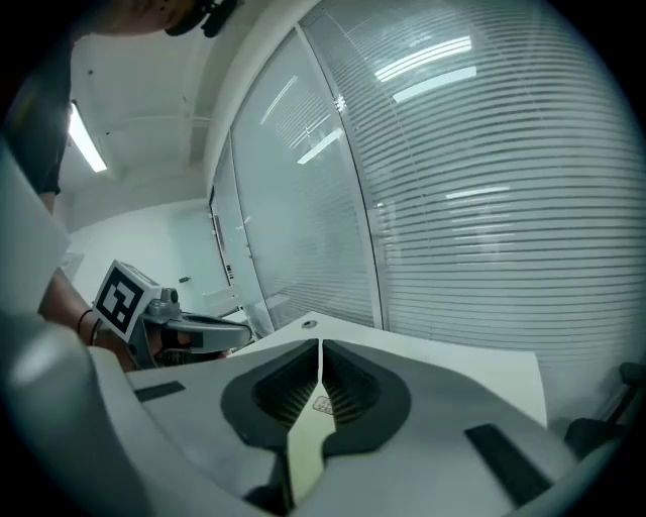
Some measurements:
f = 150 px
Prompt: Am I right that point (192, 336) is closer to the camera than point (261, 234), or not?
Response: yes

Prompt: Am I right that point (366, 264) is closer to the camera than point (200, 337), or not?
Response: no

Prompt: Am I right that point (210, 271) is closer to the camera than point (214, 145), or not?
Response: no

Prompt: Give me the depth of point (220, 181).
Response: 152.6 cm

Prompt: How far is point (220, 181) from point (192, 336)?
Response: 206.2 cm

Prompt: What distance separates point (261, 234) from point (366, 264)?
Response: 77.0 cm

